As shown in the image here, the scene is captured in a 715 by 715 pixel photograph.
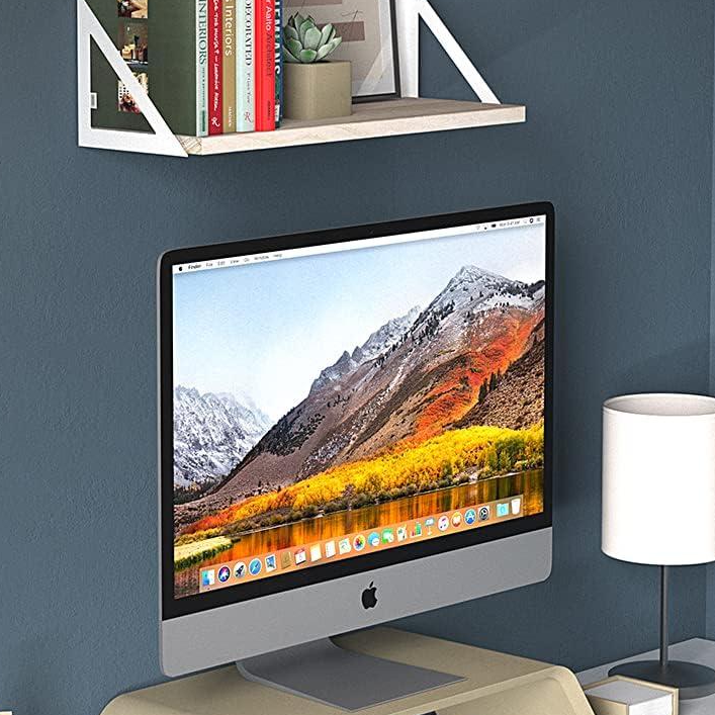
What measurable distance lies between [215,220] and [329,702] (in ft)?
1.83

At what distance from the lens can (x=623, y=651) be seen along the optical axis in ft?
11.0

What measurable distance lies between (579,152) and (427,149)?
300mm

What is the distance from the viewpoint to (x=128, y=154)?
259 centimetres

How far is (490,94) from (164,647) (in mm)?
801

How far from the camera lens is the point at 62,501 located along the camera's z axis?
8.45 feet

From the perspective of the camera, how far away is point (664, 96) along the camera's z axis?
129 inches

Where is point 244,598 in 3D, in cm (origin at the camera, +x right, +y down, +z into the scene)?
(-12, 26, 255)

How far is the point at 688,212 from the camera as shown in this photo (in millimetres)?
3335

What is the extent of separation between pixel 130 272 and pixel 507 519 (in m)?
0.58

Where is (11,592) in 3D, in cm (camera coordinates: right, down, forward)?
(-37, 25, 254)

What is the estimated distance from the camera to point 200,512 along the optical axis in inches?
98.0

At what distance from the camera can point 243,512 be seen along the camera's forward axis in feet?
8.32

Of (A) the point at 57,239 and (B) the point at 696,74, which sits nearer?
(A) the point at 57,239

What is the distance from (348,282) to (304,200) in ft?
0.65

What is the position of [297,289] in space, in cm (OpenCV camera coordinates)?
(-7, -7, 257)

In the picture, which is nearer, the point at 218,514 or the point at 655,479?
the point at 218,514

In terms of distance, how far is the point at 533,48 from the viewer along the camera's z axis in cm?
306

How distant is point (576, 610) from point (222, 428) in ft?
3.02

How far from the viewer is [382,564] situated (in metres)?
2.70

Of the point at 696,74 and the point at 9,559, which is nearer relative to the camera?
the point at 9,559
